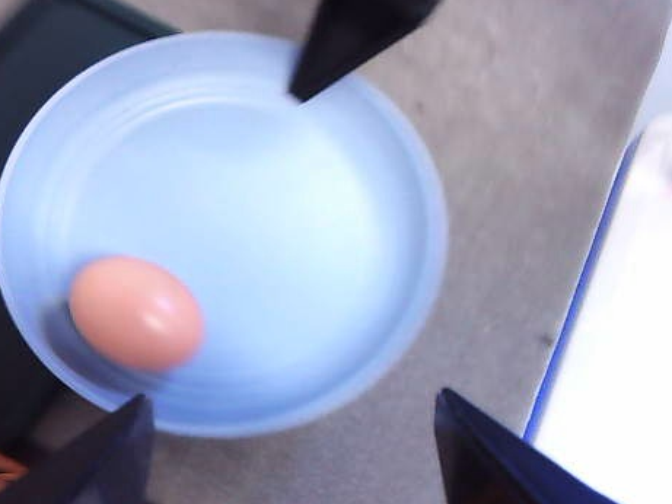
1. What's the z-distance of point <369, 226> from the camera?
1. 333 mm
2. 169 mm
1
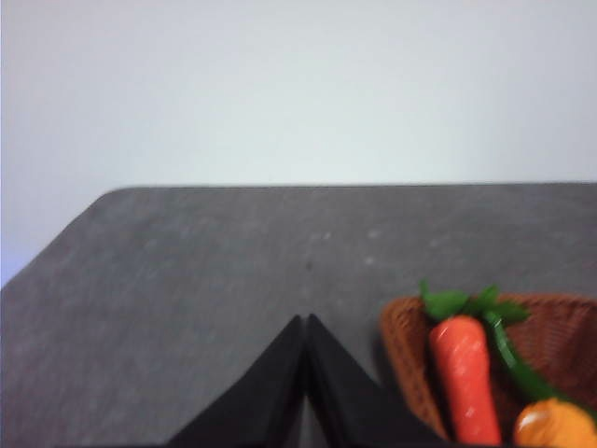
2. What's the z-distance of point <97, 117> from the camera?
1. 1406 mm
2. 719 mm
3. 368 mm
2
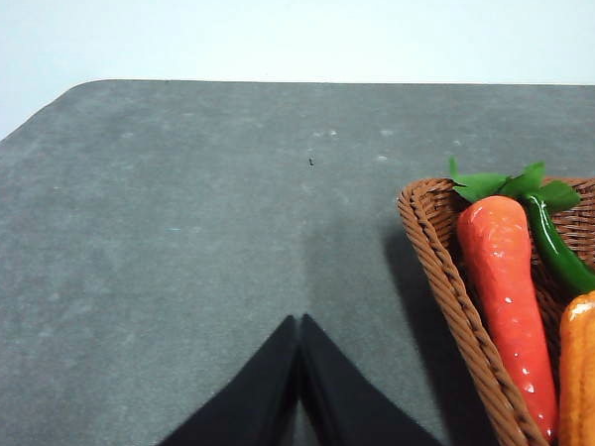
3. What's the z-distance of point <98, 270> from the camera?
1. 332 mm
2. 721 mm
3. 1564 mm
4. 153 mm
1
